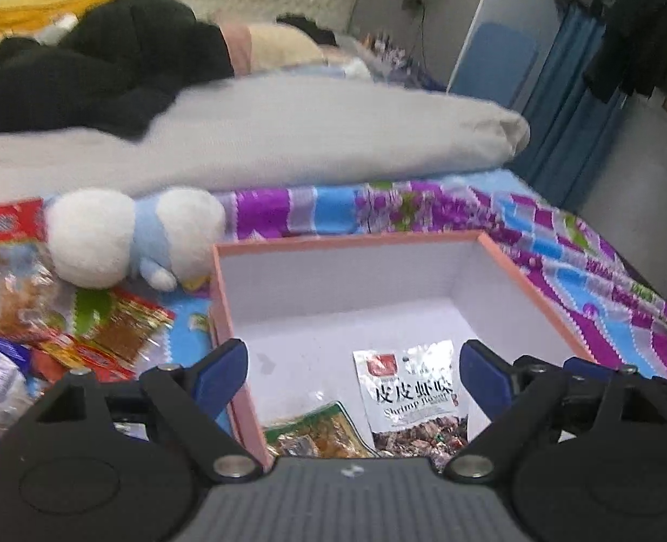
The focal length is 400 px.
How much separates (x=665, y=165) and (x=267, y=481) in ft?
8.270

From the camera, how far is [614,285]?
0.636 m

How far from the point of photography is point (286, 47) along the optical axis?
1047 mm

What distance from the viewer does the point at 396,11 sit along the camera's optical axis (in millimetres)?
1864

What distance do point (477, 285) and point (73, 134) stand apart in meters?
0.674

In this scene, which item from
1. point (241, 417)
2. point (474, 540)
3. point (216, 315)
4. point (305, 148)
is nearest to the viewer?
point (474, 540)

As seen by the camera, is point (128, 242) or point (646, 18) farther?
point (646, 18)

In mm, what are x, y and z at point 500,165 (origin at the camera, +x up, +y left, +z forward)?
(288, -458, 1023)

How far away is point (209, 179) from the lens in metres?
0.553

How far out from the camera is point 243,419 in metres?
0.283

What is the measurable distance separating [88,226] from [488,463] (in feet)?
1.389

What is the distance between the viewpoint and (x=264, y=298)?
0.435 meters

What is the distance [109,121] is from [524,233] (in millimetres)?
764

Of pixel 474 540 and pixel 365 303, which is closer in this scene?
pixel 474 540

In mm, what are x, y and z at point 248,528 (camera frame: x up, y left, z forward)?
(-36, 12, 47)

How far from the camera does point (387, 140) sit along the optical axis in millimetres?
772

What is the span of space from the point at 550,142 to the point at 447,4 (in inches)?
42.50

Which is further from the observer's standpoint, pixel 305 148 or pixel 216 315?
pixel 305 148

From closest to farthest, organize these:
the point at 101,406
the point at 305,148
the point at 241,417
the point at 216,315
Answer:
the point at 101,406
the point at 241,417
the point at 216,315
the point at 305,148

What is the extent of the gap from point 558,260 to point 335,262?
0.501 meters

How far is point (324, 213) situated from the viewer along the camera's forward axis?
58.8 centimetres

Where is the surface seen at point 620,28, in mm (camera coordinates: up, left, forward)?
(821, -974, 932)

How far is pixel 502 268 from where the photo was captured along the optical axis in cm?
46.5
